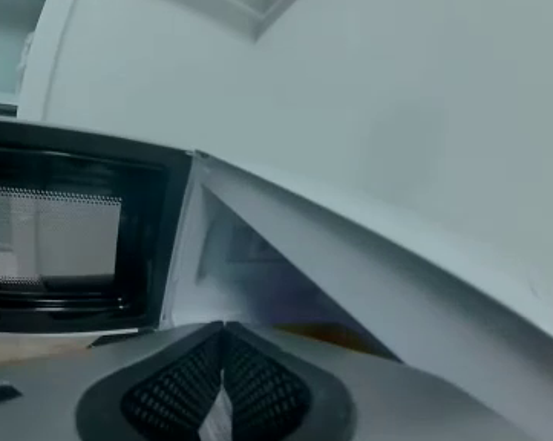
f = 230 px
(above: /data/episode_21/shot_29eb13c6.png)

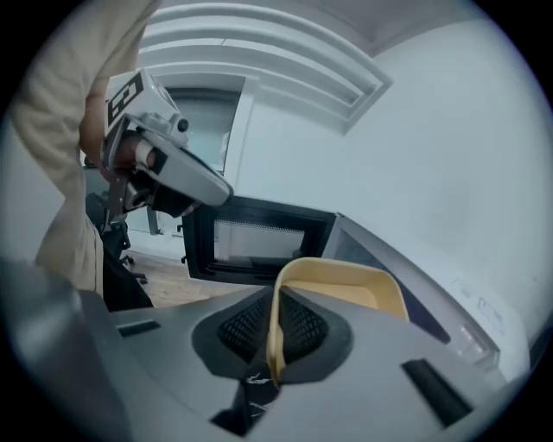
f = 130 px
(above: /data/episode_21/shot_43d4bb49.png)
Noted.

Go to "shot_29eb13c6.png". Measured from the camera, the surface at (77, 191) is 165 mm away.
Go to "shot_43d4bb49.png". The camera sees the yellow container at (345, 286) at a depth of 141 mm.
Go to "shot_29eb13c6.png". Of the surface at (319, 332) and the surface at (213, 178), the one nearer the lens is the surface at (213, 178).
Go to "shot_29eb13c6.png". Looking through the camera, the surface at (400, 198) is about 634 mm away.
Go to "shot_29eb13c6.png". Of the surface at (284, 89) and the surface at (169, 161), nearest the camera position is the surface at (169, 161).
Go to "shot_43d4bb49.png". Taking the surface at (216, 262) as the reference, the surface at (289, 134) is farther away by 696 mm.
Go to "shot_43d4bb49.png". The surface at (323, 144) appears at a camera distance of 1079 mm.
